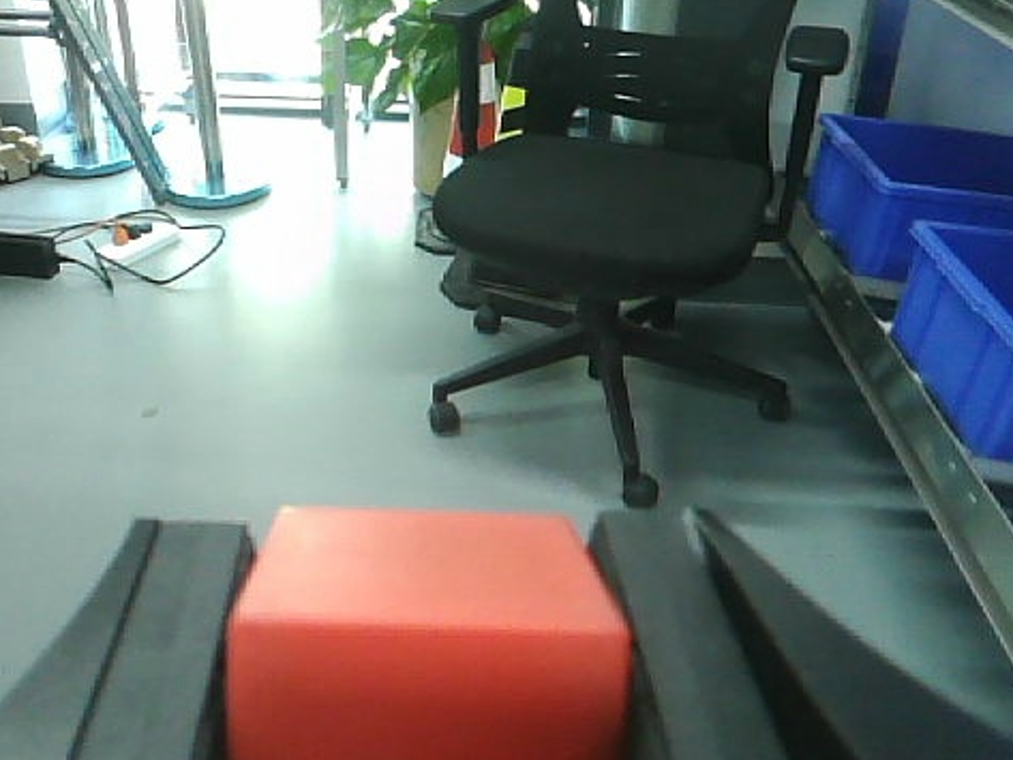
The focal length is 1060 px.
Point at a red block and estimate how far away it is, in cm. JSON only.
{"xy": [431, 662], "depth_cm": 8.2}
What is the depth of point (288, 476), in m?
1.774
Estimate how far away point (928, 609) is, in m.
1.507
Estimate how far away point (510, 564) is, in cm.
9.1
